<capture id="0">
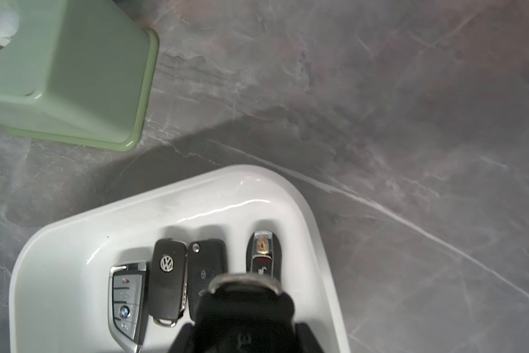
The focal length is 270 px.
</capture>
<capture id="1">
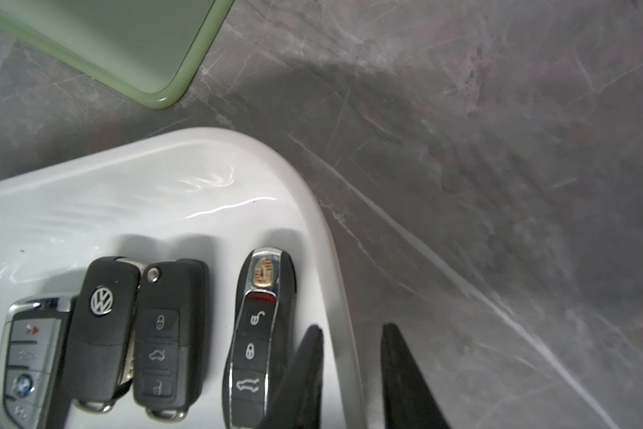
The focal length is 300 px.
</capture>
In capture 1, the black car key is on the left.
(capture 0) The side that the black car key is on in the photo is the left.
